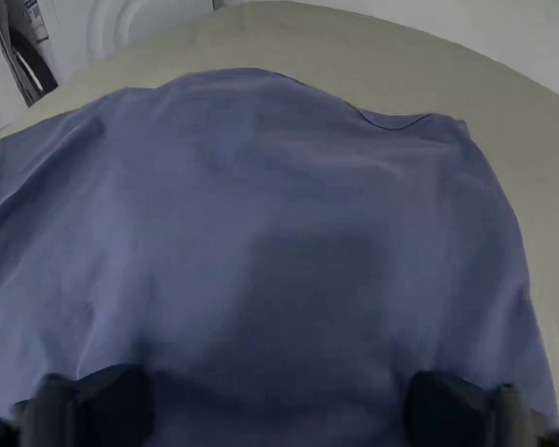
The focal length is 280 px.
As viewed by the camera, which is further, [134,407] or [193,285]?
[193,285]

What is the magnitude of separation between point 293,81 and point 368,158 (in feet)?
0.352

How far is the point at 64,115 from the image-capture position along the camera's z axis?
238 mm

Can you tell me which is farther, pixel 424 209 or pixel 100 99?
pixel 100 99

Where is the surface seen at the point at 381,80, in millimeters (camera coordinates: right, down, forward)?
(107, -153, 256)

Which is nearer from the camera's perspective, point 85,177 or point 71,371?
point 71,371

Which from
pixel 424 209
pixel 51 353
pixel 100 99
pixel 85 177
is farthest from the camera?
pixel 100 99

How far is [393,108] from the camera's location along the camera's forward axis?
0.216 meters

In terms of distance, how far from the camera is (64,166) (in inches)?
6.81

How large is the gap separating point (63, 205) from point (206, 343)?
0.141m

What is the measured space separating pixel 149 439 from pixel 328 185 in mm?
145

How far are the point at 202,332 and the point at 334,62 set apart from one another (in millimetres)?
310

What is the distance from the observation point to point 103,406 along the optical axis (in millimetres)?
56

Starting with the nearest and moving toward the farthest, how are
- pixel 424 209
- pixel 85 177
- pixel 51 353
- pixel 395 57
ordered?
pixel 51 353 → pixel 424 209 → pixel 85 177 → pixel 395 57

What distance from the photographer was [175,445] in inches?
2.96

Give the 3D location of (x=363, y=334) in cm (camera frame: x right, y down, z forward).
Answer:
(3.4, 4.4, 10.2)

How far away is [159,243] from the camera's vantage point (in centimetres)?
12.7

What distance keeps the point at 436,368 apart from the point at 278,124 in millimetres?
168

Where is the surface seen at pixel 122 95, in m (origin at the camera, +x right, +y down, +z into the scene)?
(-0.155, -0.131, 0.230)

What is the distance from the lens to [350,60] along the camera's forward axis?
0.967ft

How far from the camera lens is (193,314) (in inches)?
4.20

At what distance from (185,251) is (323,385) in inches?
3.32

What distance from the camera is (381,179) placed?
0.486 ft
